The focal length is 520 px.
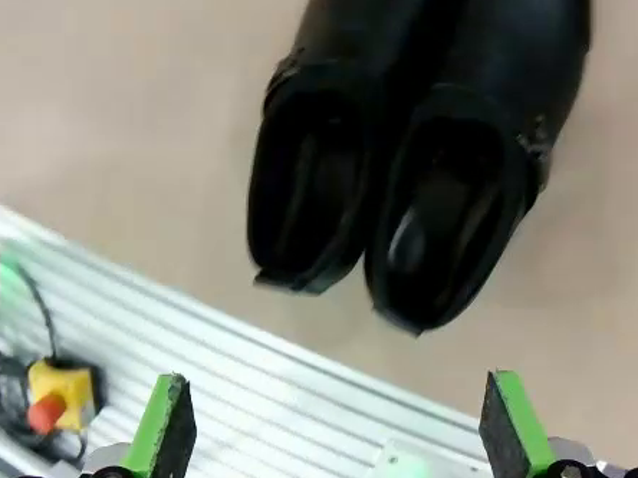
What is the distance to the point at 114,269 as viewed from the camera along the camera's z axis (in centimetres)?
57.8

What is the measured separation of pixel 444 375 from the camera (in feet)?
1.149

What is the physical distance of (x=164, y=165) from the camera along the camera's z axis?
38.0 cm

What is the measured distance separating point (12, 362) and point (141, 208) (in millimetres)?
427

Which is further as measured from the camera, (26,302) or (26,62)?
(26,302)

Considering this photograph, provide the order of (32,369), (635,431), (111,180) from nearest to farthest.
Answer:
(635,431) < (111,180) < (32,369)

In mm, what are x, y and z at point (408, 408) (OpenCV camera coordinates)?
(92, 173, 508)

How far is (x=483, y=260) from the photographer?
246 millimetres

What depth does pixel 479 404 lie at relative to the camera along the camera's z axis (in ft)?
1.138

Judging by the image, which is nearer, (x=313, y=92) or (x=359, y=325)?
(x=313, y=92)

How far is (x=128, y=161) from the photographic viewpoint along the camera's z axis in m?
0.389

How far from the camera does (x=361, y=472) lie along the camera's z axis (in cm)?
53.5

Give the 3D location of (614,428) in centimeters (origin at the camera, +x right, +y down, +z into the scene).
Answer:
(21.7, 13.8, 32.2)

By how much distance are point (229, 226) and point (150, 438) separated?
0.899 ft

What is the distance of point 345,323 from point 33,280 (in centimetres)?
47.5

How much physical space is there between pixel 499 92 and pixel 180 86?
0.237 m

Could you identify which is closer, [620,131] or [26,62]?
[620,131]

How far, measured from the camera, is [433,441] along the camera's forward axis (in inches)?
19.95

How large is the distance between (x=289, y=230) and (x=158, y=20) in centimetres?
21.4

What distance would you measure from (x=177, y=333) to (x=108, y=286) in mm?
105

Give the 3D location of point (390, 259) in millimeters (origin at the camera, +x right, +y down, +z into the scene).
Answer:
(34, 10, 247)

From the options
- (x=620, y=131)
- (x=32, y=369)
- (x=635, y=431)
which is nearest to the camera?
(x=620, y=131)

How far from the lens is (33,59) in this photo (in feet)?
1.309
